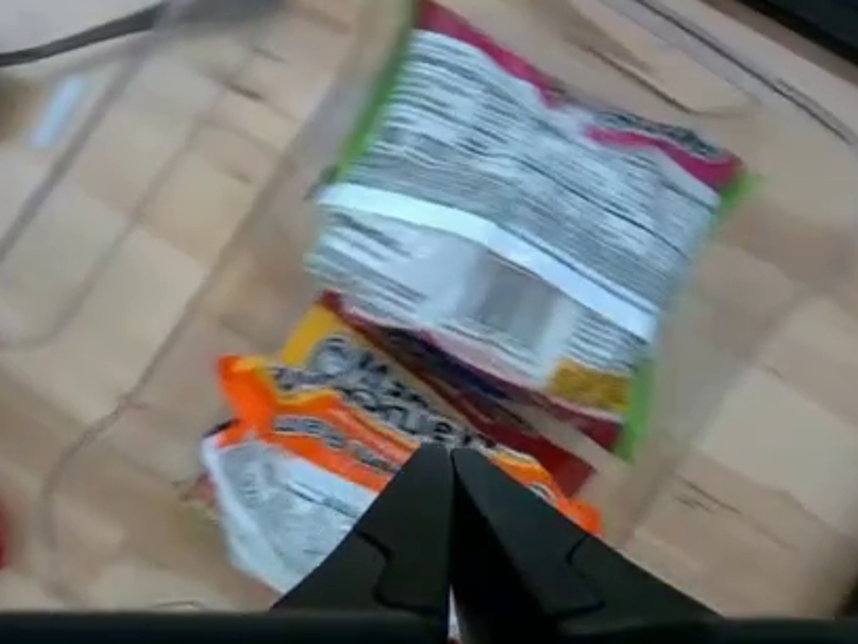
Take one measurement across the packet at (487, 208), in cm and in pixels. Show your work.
Real size ≈ 11.6 cm
Edge pixels: (355, 143), (669, 299)
Apparent size = √((669 − 355)² + (299 − 143)²) = 351 px
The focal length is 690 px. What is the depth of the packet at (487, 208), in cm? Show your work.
Depth = focal length × real size / apparent size = 690 × 11.6 / 351 = 22.8 cm
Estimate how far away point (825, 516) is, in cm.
30.5
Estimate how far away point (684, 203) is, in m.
0.231
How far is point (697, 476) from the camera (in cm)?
30.9
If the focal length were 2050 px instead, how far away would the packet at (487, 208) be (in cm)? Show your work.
Depth = focal length × real size / apparent size = 2050 × 11.6 / 351 = 67.7 cm
